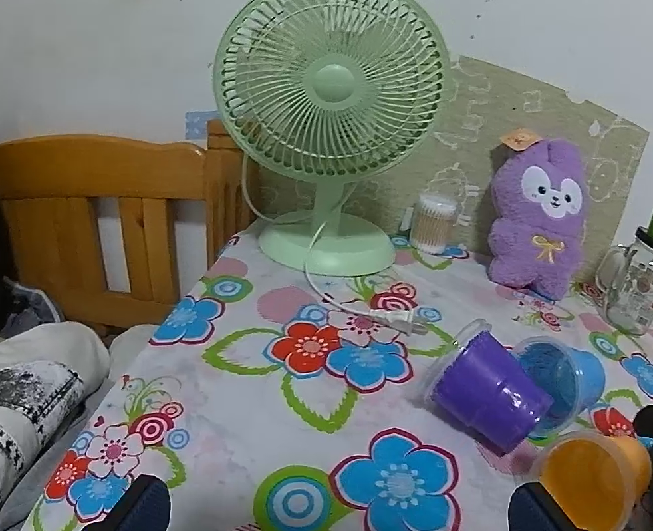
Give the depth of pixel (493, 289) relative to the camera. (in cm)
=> roughly 48.9 cm
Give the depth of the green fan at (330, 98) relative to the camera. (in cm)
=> roughly 33.8 cm
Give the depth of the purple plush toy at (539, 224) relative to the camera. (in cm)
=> roughly 47.0 cm
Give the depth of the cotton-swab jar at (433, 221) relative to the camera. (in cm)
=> roughly 54.3 cm
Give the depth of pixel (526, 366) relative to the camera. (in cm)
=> roughly 29.4 cm
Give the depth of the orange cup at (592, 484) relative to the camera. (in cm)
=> roughly 20.0 cm
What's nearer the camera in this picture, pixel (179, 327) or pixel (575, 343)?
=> pixel (179, 327)
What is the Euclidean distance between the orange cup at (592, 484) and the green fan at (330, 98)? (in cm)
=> roughly 36.0 cm
